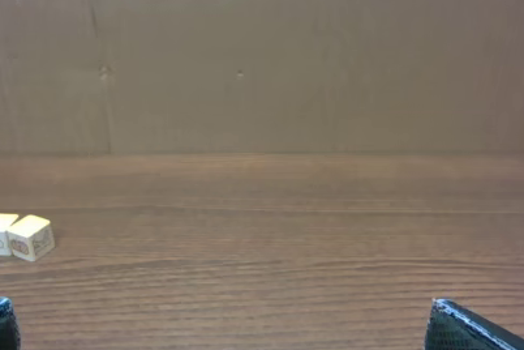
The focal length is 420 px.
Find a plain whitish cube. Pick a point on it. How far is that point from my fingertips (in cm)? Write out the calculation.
Where the fingertips would meet: pixel (218, 322), depth ≈ 9.5 cm
Plain whitish cube: pixel (30, 235), depth ≈ 40.0 cm
Ahead = object depth − fingertip depth = 40.0 − 9.5 = 30.5 cm
Right of the fingertips ≈ -17.9 cm
Down from the fingertips ≈ 3.1 cm
Straight-line distance = √(ahead² + right² + down²) = √(30.5² + (-17.9)² + 3.1²) = 35.5 cm
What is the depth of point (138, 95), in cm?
60.4
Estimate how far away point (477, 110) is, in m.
0.595
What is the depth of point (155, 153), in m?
0.644
